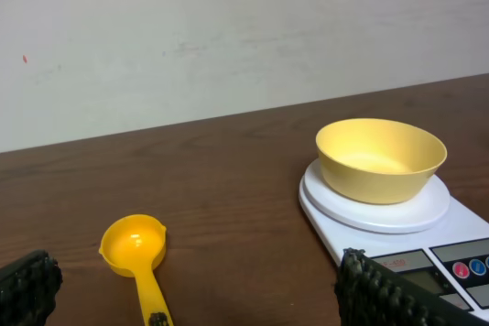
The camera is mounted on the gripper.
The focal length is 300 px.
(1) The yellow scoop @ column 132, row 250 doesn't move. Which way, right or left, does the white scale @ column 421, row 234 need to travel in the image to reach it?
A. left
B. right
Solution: A. left
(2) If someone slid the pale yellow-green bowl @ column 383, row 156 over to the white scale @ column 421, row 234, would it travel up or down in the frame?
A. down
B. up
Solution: A. down
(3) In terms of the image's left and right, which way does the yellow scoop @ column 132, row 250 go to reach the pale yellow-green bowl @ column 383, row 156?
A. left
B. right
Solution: B. right
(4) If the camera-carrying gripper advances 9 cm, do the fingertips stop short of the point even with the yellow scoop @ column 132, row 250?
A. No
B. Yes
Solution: B. Yes
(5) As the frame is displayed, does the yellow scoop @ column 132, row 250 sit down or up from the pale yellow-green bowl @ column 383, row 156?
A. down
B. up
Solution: A. down
